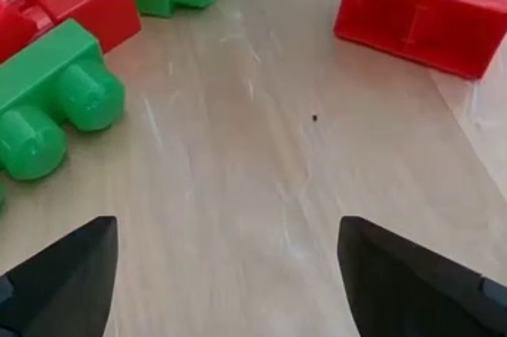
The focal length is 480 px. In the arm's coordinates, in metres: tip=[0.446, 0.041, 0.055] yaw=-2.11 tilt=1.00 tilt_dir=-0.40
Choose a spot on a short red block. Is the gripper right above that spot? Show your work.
Short red block: pixel (428, 10)
Going straight down, the gripper lands at: (252, 314)
Offset right in the image ~ 0.081 m
Offset up in the image ~ 0.108 m
Image right, in the arm's axes = (cos(yaw), sin(yaw)) = (cos(-2.11), sin(-2.11)) = (-0.513, -0.858)
Image up, in the arm's axes = (-sin(yaw), cos(yaw)) = (0.858, -0.513)
Move = offset right * image right + offset up * image up = 0.081 * (-0.513, -0.858) + 0.108 * (0.858, -0.513) = (0.051, -0.125) m
Goal = tip + move = (0.446, 0.041) + (0.051, -0.125) = (0.497, -0.084) m
Length of the move = sqrt(0.051**2 + (-0.125)**2) = 0.135 m
Lined up (within 0.02 m)? 0.135 >= 0.02, so no
